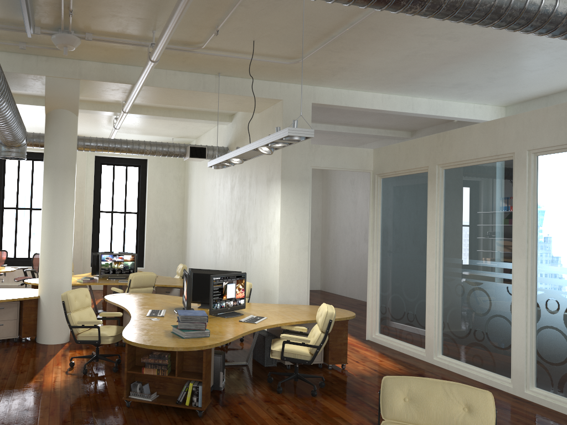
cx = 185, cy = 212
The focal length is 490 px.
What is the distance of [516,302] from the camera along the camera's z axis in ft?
19.5

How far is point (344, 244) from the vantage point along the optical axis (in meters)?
14.8

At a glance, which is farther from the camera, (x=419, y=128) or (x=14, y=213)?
(x=14, y=213)

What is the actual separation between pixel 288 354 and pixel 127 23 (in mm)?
4488

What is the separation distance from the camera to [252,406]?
5250 millimetres

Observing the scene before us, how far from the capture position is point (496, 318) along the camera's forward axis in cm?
628

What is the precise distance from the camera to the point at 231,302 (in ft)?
21.6

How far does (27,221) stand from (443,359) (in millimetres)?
16980

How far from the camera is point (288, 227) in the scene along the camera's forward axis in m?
8.39

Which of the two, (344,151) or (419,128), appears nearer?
(344,151)

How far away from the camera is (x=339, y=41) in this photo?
21.4ft

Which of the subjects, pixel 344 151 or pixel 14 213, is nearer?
pixel 344 151

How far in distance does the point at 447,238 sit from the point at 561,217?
5.58 feet

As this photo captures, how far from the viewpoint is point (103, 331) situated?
251 inches

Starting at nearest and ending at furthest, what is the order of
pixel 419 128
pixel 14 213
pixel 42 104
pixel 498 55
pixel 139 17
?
pixel 139 17 → pixel 498 55 → pixel 42 104 → pixel 419 128 → pixel 14 213

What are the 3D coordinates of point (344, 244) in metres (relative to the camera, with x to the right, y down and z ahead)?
(4.81, 0.96, 14.82)

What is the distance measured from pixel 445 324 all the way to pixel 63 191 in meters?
6.06

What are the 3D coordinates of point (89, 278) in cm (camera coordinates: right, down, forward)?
(-192, 132, 981)

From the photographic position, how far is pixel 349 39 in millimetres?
6474

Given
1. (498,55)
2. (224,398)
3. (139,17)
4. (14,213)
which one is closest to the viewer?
(224,398)

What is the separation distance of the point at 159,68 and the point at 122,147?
2967 millimetres

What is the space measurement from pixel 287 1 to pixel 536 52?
3890 mm

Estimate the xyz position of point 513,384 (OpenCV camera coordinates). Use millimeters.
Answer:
(3963, 2080, 5941)
